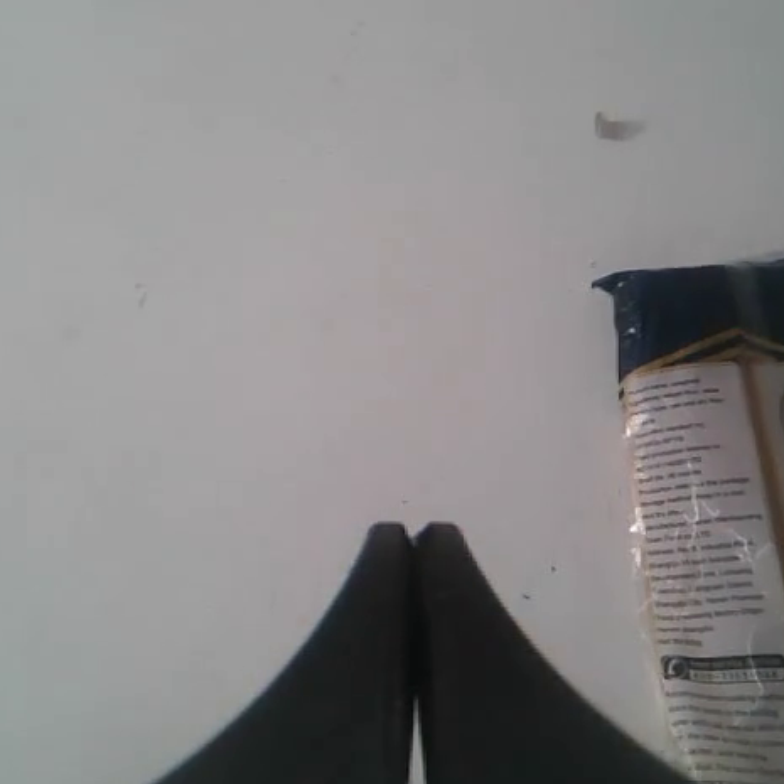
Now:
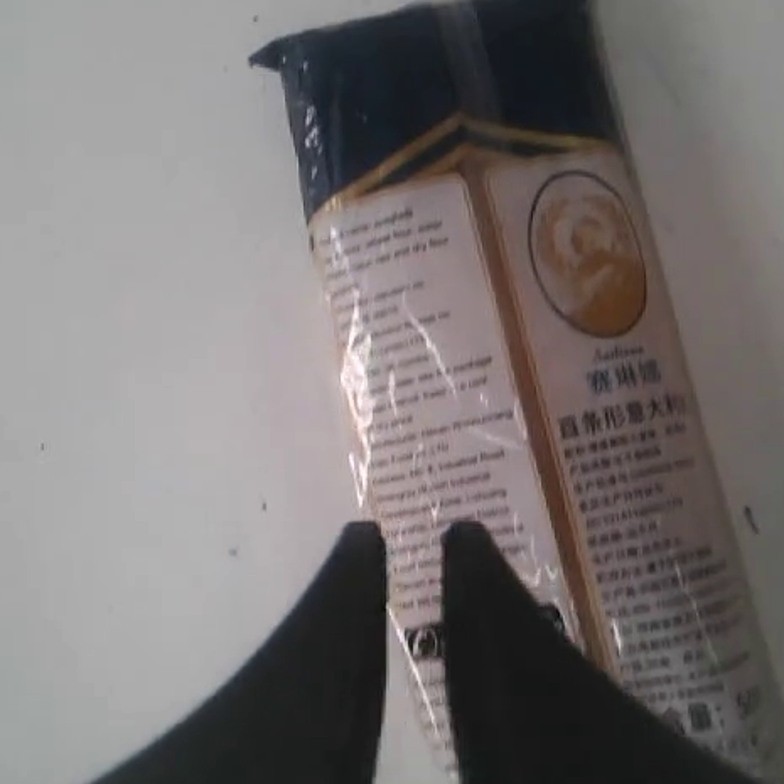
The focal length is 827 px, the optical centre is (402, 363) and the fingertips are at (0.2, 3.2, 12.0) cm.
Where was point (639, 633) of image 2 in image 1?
out of view
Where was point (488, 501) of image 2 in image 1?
[736, 576]
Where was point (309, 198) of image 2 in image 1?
[624, 365]
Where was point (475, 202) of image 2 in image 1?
[745, 380]
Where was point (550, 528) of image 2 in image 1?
out of view
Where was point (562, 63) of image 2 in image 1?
out of view
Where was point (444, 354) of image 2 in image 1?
[713, 471]
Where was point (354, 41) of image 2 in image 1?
[671, 278]
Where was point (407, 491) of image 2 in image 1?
[673, 562]
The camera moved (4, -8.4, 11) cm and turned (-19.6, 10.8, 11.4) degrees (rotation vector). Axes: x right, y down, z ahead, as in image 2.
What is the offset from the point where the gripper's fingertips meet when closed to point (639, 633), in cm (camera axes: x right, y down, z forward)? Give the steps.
Same point in image 1: out of view, so can't triangulate
Estimated depth ≈ 19.7 cm
Right of the camera = (x − centre x) × depth / focal length = (639 − 402) × 19.7 / 827 = 5.6 cm
Down from the camera = (y − centre y) × depth / focal length = (633 − 363) × 19.7 / 827 = 6.4 cm
From the fingertips = (right, down, depth) − fingertips = (5.6, 6.4, 19.7) − (0.2, 3.2, 12.0) = (5.4, 3.2, 7.7) cm
Between the fingers? no
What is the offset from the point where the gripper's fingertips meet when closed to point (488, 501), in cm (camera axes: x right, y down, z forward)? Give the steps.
Same point in image 1: (736, 576)
Lens distortion: small
Without the rotation = (736, 576) rotated by (19.6, -10.8, -11.4) degrees = (567, 236)
Disparity in y = 236 − 501 = -265 px
Pixels from centre = 236 − 363 = -127 px
Depth = (focal length × move down − pixels from centre × move ahead) / disparity = (827 × (-8.4) − (-127) × 11) / (-265) = (-6946.8 − (-1397)) / (-265) = -5549.8 / (-265) = 20.9 cm
Right of the camera = (x − centre x) × depth / focal length = (488 − 402) × 20.9 / 827 = 2.2 cm
Down from the camera = (y − centre y) × depth / focal length = (501 − 363) × 20.9 / 827 = 3.5 cm
From the fingertips = (right, down, depth) − fingertips = (2.2, 3.5, 20.9) − (0.2, 3.2, 12.0) = (2.0, 0.3, 8.9) cm
Between the fingers? no
